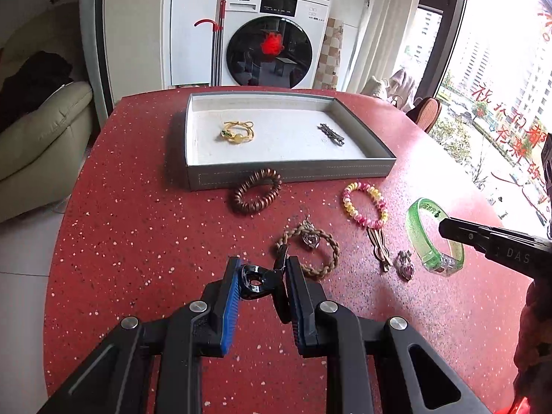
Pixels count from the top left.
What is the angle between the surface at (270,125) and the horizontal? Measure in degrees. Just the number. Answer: 1
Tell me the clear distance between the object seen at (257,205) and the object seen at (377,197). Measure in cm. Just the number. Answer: 8
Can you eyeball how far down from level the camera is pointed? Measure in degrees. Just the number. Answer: 48
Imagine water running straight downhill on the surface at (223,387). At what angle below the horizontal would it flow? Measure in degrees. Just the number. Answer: 0
